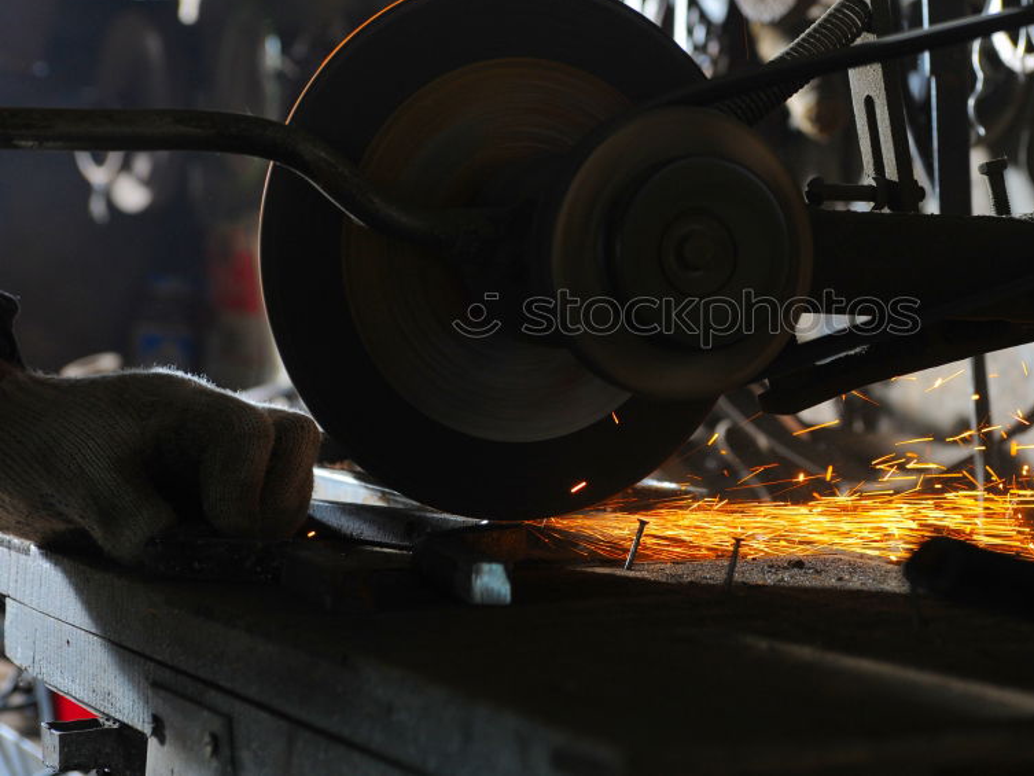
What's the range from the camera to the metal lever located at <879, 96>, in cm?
~139.0 cm
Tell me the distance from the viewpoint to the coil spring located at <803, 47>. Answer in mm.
~1275 mm
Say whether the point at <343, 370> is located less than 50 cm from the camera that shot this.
no
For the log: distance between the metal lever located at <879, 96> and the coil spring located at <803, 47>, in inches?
~5.1 in
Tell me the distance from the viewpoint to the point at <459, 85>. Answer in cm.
~121.5 cm
